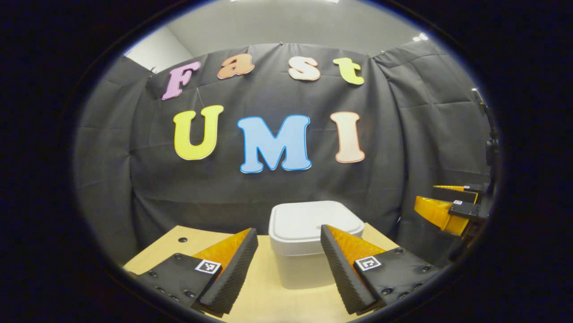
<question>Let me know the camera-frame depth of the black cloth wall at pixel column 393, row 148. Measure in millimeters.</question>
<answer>748 millimeters.</answer>
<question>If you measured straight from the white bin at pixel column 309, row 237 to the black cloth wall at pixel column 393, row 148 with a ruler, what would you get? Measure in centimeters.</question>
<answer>87.5 centimeters.</answer>
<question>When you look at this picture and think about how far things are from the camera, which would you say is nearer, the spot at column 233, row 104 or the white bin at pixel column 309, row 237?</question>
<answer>The white bin at pixel column 309, row 237.</answer>
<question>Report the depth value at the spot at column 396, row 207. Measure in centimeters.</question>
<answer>74.3 centimeters.</answer>
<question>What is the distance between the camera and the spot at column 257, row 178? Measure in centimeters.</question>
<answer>77.7 centimeters.</answer>
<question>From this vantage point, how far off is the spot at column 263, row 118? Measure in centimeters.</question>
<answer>77.3 centimeters.</answer>
